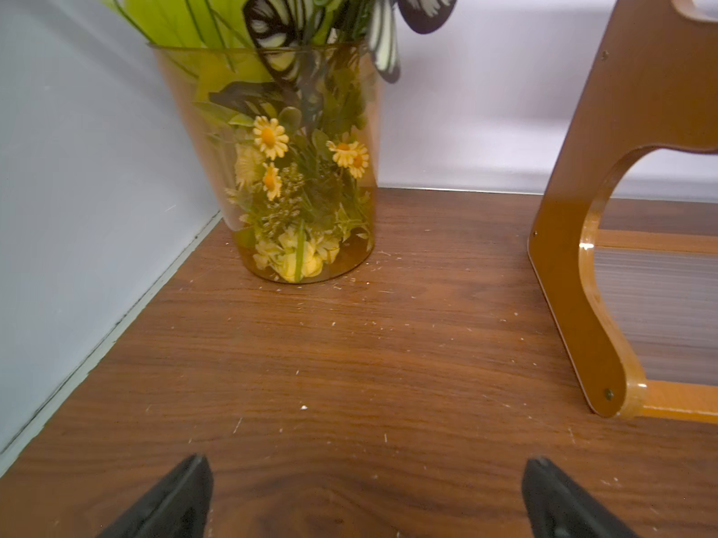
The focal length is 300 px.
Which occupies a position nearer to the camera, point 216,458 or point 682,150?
point 682,150

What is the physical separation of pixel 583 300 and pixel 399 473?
0.166 metres

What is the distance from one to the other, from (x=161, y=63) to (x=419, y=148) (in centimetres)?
30.9

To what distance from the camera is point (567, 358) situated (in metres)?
0.216

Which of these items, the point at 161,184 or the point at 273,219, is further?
the point at 161,184

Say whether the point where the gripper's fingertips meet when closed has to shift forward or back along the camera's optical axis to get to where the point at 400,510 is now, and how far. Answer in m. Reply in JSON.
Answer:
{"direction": "forward", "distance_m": 0.061}

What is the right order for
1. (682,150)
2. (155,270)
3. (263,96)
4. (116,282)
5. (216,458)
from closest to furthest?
(682,150), (216,458), (263,96), (116,282), (155,270)

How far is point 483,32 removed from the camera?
35.8cm

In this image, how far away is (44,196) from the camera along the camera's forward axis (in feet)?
0.808

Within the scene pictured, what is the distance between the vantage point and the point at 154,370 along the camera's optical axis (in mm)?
230

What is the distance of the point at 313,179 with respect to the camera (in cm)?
24.2

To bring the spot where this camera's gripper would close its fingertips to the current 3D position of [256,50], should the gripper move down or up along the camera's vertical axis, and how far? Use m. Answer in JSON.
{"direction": "up", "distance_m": 0.173}

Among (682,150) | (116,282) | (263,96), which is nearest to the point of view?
(682,150)

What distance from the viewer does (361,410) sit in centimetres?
19.6

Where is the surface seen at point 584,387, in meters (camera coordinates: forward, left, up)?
(0.192, -0.153, -0.075)

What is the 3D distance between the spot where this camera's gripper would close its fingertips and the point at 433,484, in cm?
9.7

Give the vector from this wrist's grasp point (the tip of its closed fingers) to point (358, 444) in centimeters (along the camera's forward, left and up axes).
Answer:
(8.8, 0.6, -4.4)

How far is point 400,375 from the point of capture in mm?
214

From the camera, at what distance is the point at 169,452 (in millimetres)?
183

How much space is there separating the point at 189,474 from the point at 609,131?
27.3 centimetres

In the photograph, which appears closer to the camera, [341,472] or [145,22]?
[341,472]

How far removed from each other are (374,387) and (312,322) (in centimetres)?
7.8

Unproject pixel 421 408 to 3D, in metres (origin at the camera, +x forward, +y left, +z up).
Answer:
(0.194, -0.042, -0.087)

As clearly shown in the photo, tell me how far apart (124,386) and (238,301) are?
97 millimetres

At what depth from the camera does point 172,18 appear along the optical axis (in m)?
0.187

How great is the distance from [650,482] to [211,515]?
9.60 inches

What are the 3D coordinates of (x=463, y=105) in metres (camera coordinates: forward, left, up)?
(0.397, -0.136, 0.195)
